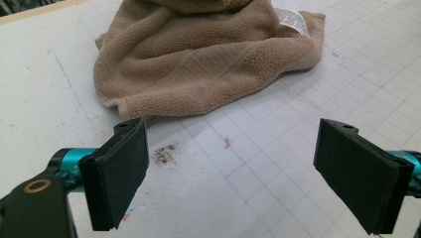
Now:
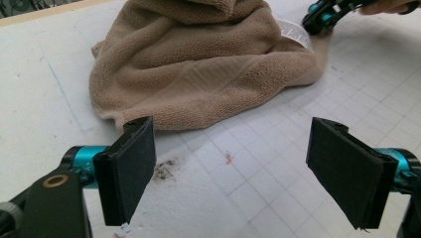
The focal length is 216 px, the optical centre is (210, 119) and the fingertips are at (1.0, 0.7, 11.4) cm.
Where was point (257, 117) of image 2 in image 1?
[256, 103]
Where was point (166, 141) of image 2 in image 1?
[167, 127]
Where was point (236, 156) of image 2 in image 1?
[235, 140]
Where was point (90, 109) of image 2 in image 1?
[95, 98]
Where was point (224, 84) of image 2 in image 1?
[223, 71]
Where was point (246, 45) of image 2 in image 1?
[245, 33]
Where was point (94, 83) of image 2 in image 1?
[98, 73]
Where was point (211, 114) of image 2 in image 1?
[211, 100]
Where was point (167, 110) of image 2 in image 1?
[167, 96]
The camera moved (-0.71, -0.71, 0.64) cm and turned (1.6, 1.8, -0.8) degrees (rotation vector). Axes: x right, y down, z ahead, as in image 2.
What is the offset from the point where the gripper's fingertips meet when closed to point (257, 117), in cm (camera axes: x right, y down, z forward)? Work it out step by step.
In image 1: (256, 103)
Lens distortion: small
With the camera's turn undone = (256, 103) rotated by (-1.6, -1.8, 0.8) degrees = (249, 110)
Disparity in x = 249 - 257 = -8 px, too small to triangulate
Depth: about 21.4 cm
Right of the camera = (x - centre x) * depth / focal length = (257 - 210) * 21.4 / 216 = 4.7 cm
Down from the camera = (y - centre y) * depth / focal length = (117 - 119) * 21.4 / 216 = -0.2 cm
Offset = (right, down, depth) - fingertips = (4.7, -0.2, 21.4) - (1.0, 0.7, 11.4) = (3.7, -0.9, 10.0) cm
Between the fingers? no
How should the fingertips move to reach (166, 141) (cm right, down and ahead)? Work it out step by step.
In image 1: (167, 127)
Lens distortion: small
With the camera's turn undone = (167, 127) rotated by (-1.6, -1.8, 0.8) degrees = (160, 132)
Disparity in y = 132 - 141 = -9 px, too small to triangulate
Depth: about 19.3 cm
Right of the camera = (x - centre x) * depth / focal length = (166 - 210) * 19.3 / 216 = -3.9 cm
Down from the camera = (y - centre y) * depth / focal length = (141 - 119) * 19.3 / 216 = 2.0 cm
Offset = (right, down, depth) - fingertips = (-3.9, 2.0, 19.3) - (1.0, 0.7, 11.4) = (-4.9, 1.3, 7.9) cm
Between the fingers? no
